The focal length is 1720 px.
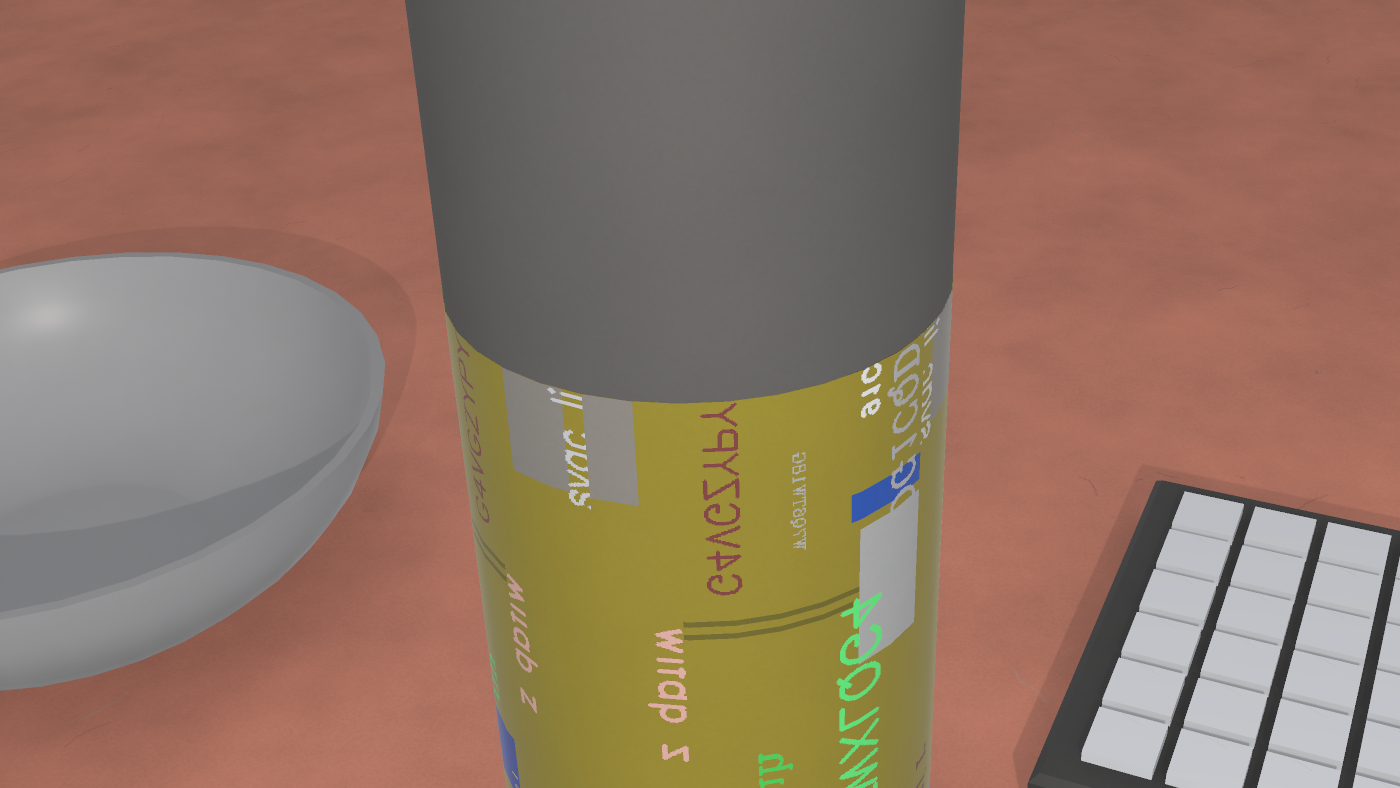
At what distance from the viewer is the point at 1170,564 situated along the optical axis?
446 millimetres

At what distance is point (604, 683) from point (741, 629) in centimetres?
2.8

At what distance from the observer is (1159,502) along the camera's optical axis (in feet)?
1.557

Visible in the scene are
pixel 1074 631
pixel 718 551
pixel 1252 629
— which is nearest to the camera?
pixel 718 551

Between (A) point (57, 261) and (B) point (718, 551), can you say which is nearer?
(B) point (718, 551)

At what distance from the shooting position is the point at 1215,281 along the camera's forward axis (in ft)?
2.007

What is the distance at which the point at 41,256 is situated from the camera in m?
0.663

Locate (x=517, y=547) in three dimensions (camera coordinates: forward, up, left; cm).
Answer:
(29.1, -2.6, 3.1)

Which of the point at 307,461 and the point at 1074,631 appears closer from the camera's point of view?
the point at 1074,631

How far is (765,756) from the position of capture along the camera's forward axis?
29.9 cm

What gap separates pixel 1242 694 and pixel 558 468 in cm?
20.6

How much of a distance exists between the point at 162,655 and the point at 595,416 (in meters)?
0.238

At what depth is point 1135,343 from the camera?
1.892 feet

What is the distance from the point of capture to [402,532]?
0.499 m

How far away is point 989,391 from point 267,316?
22.9 centimetres

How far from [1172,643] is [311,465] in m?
0.245

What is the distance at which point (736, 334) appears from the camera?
0.835 feet

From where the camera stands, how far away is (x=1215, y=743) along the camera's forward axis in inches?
15.32

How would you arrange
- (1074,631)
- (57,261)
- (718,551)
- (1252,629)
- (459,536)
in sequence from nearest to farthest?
(718,551) → (1252,629) → (1074,631) → (459,536) → (57,261)

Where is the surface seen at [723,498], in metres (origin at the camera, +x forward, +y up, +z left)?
(0.270, -0.016, -0.004)

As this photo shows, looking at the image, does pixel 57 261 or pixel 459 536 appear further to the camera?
pixel 57 261

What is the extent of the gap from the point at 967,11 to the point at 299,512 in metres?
0.546

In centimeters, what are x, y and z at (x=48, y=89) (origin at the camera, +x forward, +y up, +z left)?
(81.7, 14.5, 31.0)
